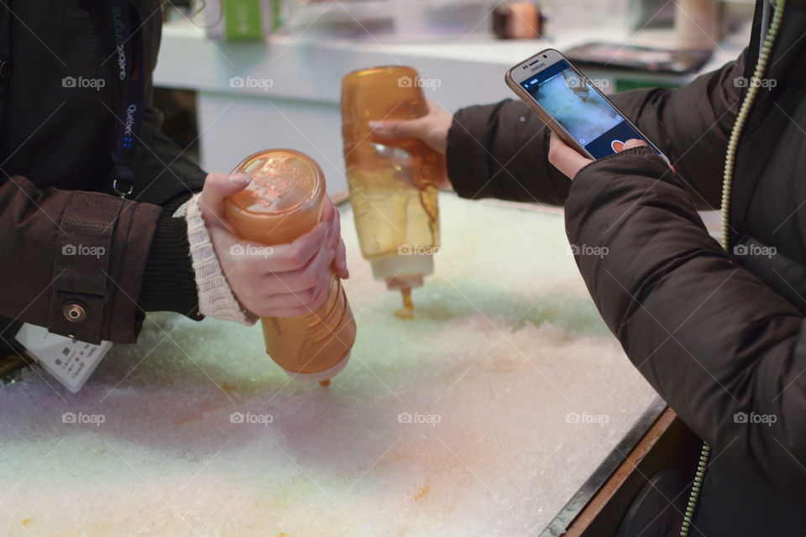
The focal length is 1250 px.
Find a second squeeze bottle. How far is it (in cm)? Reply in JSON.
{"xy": [392, 179], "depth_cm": 108.8}
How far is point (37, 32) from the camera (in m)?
0.884
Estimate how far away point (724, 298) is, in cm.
76.4
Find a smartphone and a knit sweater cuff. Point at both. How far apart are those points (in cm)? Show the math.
Smartphone: at (572, 106), depth ≈ 89.9 cm
Knit sweater cuff: at (211, 273), depth ≈ 86.7 cm
Gap across the image ≈ 28.0 cm
Depth gap = 89.9 - 86.7 = 3.2 cm
Straight-line distance = √(gap across the image² + depth gap²) = √(28.0² + 3.2²) = 28.2 cm
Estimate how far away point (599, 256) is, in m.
0.806
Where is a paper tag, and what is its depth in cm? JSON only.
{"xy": [62, 355], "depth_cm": 93.6}
